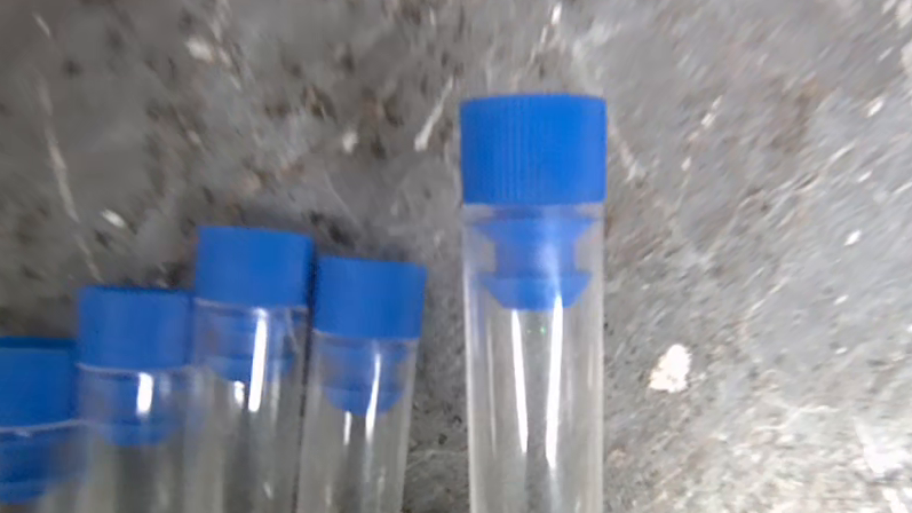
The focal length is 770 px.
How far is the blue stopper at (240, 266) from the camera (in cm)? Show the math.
Physical size ≈ 1.6 cm
Opposite edges: (197, 263), (311, 273)
Size in pixels = sqrt((311 - 197)^2 + (273 - 263)^2) = 114 px
Depth = focal length * physical size / size in pixels = 770 * 1.6 / 114 = 10.8 cm
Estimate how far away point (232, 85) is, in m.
0.12
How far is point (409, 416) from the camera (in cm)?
12.1
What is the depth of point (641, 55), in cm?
12.2
